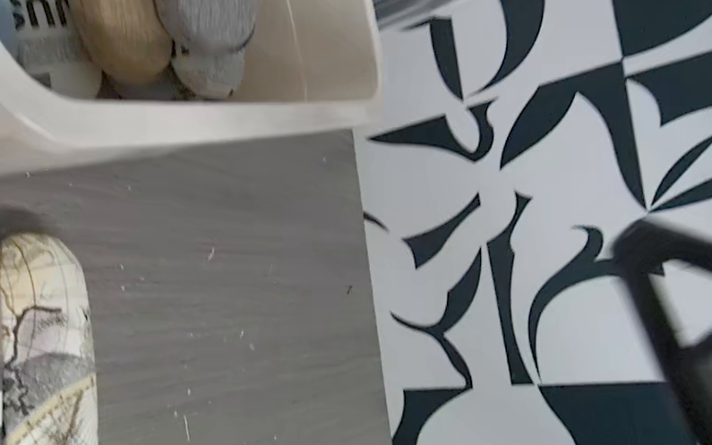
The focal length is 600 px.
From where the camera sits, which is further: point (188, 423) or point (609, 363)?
point (609, 363)

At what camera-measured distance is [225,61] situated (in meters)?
0.340

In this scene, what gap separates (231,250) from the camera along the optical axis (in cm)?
53.2

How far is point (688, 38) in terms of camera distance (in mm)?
781

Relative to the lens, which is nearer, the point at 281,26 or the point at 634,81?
the point at 281,26

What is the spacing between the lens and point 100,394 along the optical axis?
36.0cm

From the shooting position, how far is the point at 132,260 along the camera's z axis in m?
0.413

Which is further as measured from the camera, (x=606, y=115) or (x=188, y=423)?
(x=606, y=115)

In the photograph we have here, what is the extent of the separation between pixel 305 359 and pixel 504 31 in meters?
0.485

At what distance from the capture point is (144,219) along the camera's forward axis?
0.431 metres

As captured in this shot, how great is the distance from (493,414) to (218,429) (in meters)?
0.443

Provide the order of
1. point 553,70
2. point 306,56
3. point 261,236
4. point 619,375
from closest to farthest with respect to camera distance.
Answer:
1. point 306,56
2. point 261,236
3. point 619,375
4. point 553,70

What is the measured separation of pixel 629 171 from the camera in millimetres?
789

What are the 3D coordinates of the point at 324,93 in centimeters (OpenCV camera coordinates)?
(-2.5, -7.9, 41.2)

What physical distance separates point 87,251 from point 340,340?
0.384m

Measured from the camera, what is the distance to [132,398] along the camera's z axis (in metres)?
0.386

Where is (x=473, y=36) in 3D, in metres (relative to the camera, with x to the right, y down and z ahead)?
(0.137, -0.226, 0.878)

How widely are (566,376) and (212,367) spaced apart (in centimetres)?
46.9

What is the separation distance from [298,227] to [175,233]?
0.689ft

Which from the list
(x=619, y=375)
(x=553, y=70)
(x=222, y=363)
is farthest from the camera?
(x=553, y=70)

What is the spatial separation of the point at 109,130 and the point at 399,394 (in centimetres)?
74.5

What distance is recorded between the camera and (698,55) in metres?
0.776

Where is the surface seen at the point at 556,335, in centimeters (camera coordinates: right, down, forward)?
(22.0, 12.7, 79.7)
